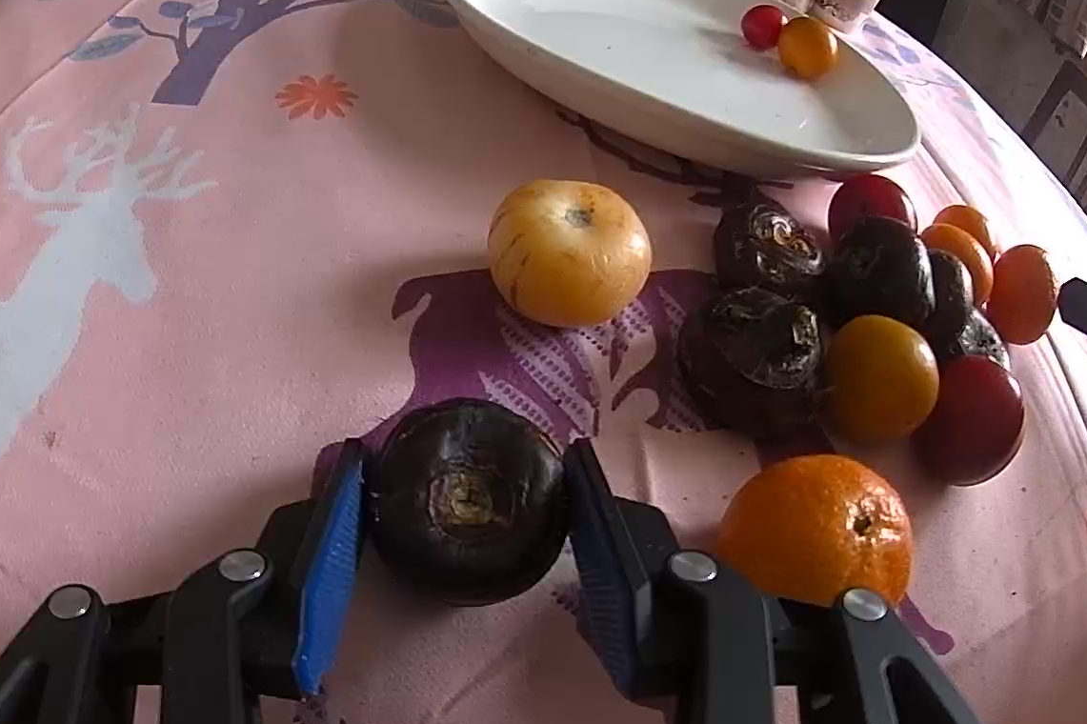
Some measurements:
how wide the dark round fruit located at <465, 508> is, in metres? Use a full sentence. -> The dark round fruit located at <465, 508> is roughly 0.037 metres across.
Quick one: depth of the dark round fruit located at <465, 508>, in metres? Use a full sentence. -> The dark round fruit located at <465, 508> lies at roughly 0.103 metres from the camera.
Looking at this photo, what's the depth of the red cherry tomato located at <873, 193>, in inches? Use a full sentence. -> The red cherry tomato located at <873, 193> sits 7.0 inches from the camera.
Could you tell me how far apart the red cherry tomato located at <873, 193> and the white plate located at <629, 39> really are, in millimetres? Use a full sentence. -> The red cherry tomato located at <873, 193> and the white plate located at <629, 39> are 157 millimetres apart.
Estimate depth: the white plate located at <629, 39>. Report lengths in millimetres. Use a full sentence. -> The range from the camera to the white plate located at <629, 39> is 280 millimetres.
